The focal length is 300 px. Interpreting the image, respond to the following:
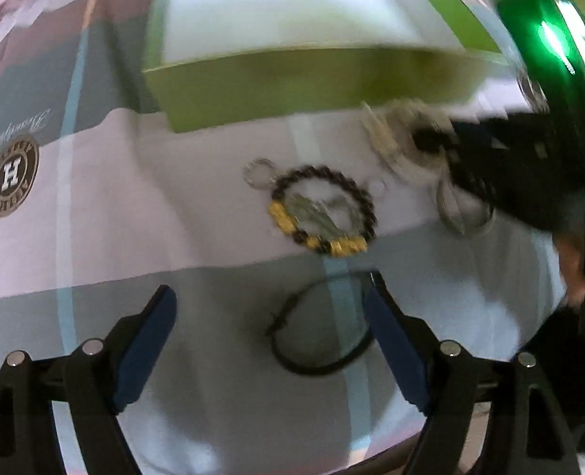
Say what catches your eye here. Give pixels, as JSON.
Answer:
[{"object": "black cord bracelet", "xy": [319, 328]}]

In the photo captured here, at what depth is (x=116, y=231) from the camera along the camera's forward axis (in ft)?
0.601

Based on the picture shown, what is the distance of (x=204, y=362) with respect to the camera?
17.2cm

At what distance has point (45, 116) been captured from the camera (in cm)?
19.4

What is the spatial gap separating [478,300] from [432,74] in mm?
180

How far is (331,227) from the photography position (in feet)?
0.650

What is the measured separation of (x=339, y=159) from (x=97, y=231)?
187 mm

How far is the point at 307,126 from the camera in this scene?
0.212m

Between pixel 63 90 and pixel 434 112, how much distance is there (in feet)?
1.145

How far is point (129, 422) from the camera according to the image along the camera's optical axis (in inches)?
6.09

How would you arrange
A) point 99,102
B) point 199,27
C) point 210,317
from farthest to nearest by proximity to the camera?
point 199,27, point 99,102, point 210,317

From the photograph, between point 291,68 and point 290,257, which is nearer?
point 291,68

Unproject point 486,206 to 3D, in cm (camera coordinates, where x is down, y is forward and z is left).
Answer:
(-2.2, 21.4, -16.9)

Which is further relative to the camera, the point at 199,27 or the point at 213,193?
the point at 199,27

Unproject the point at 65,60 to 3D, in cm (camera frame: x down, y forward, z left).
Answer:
(-19.1, 20.8, 24.9)

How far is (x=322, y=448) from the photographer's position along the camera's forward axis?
16.6 centimetres

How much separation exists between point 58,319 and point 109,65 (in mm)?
235

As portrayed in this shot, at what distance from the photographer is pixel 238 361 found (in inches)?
6.87
